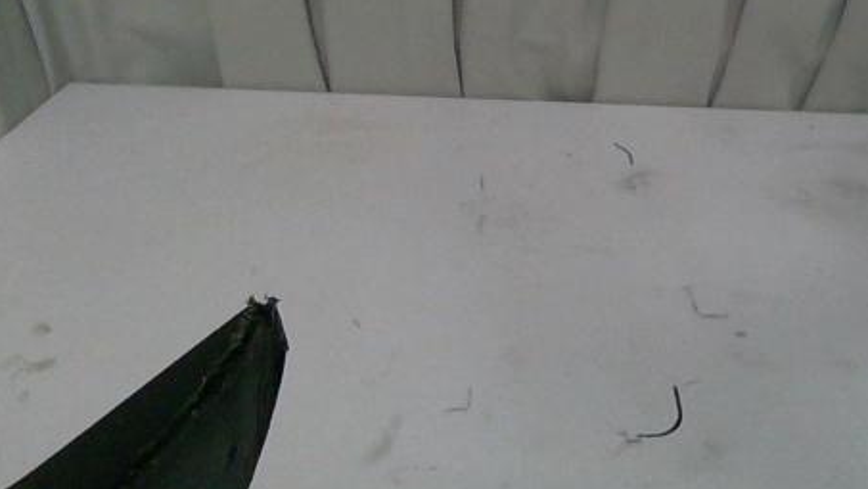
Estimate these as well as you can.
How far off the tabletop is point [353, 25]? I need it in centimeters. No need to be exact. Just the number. 8
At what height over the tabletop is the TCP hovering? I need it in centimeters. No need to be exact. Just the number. 26
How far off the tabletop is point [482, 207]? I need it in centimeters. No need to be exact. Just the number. 0
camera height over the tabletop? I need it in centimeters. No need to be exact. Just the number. 33
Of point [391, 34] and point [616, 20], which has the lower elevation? point [391, 34]
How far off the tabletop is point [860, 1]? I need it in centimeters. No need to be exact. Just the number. 12
